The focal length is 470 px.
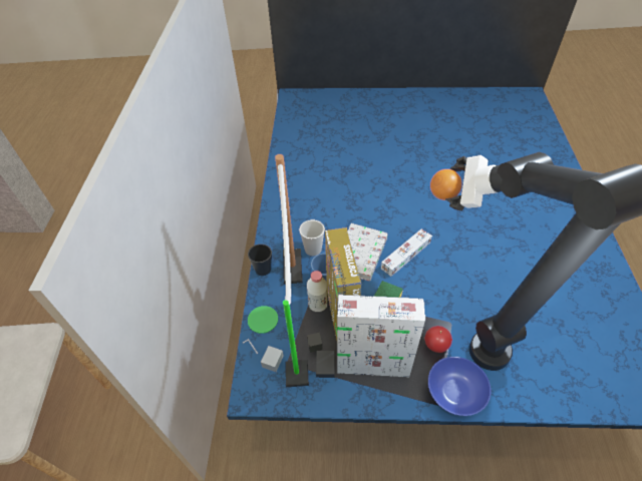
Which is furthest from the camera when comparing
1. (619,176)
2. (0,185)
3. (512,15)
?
(0,185)

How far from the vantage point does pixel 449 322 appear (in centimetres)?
134.2

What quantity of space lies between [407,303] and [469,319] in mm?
392

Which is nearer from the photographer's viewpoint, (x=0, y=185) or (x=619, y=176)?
(x=619, y=176)

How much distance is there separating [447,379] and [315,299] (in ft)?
1.35

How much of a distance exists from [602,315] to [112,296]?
1297 millimetres

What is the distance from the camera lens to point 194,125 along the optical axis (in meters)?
1.52

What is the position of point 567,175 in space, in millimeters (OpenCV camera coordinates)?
(438, -115, 835)

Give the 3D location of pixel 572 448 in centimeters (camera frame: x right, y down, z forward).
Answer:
(91.2, 75.6, 170.4)

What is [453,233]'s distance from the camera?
5.099 ft

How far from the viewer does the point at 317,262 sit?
1.42 m

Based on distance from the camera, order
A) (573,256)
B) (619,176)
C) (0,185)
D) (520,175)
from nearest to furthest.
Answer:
(619,176)
(573,256)
(520,175)
(0,185)

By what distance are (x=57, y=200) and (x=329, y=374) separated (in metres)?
2.11

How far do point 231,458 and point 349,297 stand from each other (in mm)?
1015

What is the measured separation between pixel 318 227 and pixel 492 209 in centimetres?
61.6

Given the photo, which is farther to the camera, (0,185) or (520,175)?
(0,185)

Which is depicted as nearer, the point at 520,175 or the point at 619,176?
the point at 619,176

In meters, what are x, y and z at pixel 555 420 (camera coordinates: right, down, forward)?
(0.578, 0.444, 1.157)

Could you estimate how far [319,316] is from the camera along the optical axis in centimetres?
136.5

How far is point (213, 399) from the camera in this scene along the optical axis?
1775 millimetres

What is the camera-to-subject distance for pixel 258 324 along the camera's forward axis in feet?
4.43

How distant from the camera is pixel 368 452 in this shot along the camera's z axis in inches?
67.47

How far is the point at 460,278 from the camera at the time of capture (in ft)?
4.72
